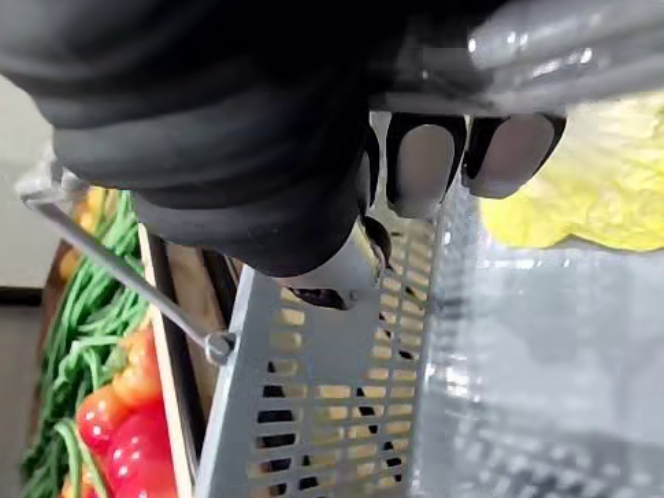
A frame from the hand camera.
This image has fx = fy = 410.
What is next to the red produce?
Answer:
Long green beans are next to the red produce.
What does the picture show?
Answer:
It shows a black gripper over a grey basket, with a yellow leafy vegetable on one side and a display of green beans and red produce on the other.
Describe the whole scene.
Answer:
A black gripper with light fingertip pads reaches over a grey plastic basket with slotted sides. A yellow leafy vegetable is on the right, with clear plastic near it. On the left, long green beans and shiny red and orange produce sit in a wood-edged display.
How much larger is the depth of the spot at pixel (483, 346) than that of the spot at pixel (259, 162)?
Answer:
Around 22.8 centimeters, I think.
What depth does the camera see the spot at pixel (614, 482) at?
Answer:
The spot at pixel (614, 482) sits about 22.4 centimeters away.
